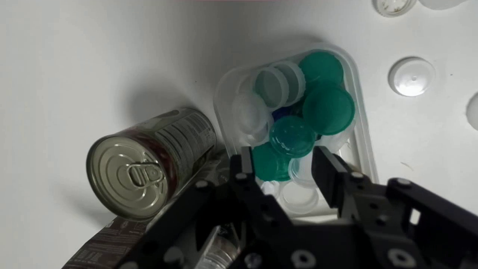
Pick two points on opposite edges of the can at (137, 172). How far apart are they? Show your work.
Real size ≈ 12.4 cm
Edge pixels: (93, 190), (215, 143)
Size in the image = √((215 - 93)² + (190 - 143)²) = 131 px
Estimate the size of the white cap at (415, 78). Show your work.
Real size ≈ 3.4 cm
Edge pixels: (394, 65), (428, 87)
Size in the image = √((428 - 394)² + (87 - 65)²) = 40 px
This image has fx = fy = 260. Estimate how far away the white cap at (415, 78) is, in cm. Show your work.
Depth = focal length × real size / size in the image = 260 × 3.4 / 40 = 22.1 cm
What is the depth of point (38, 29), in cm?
31.4
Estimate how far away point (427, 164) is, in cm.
23.5
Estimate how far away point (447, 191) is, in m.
0.237
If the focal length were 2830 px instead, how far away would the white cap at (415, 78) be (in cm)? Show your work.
Depth = focal length × real size / size in the image = 2830 × 3.4 / 40 = 240.6 cm
